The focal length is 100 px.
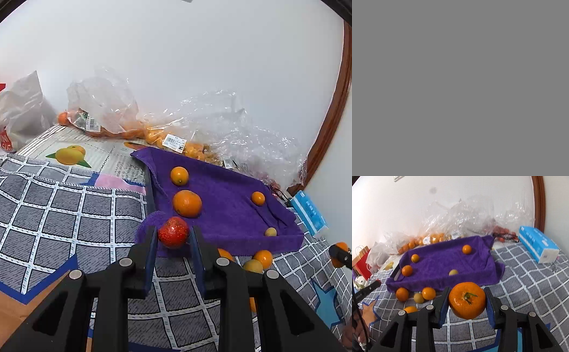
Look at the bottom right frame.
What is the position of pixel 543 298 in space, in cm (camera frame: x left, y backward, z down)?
(-17.6, -13.9, 7.4)

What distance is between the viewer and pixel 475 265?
275 mm

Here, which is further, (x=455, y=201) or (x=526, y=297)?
(x=455, y=201)

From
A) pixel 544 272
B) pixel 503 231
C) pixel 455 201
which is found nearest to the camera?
pixel 544 272

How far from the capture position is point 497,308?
7.3 cm

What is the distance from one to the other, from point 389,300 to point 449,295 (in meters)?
0.27

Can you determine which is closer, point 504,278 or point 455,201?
point 504,278

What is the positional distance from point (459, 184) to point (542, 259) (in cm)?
50.2

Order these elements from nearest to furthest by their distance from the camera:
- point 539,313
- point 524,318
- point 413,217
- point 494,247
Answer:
point 524,318 < point 539,313 < point 494,247 < point 413,217

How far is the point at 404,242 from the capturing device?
18.36 inches

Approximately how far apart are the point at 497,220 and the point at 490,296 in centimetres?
42.8

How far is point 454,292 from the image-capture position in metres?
0.10

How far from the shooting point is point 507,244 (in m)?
0.35

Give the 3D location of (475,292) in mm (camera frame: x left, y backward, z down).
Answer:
(-16, -96, 30)

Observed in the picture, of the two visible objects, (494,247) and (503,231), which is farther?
(503,231)

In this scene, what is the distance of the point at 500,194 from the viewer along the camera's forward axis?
382 millimetres

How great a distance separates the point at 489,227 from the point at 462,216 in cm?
12.6

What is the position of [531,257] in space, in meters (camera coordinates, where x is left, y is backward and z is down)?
(-0.216, -0.236, -0.022)

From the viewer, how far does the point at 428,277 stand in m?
0.28

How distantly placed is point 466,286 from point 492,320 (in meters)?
0.05

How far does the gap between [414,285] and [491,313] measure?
216mm

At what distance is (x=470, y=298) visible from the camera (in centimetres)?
9.2

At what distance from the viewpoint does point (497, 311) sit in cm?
6.9
